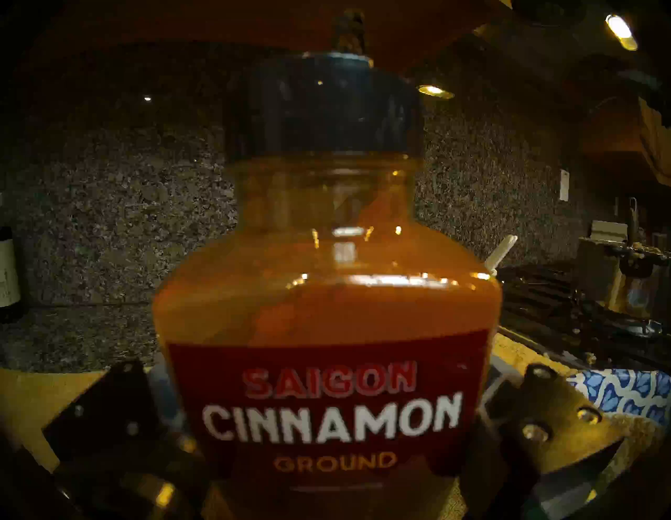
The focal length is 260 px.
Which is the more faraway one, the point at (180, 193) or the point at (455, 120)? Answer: The point at (455, 120) is the more distant one.
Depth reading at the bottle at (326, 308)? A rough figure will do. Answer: 48 mm from the camera.
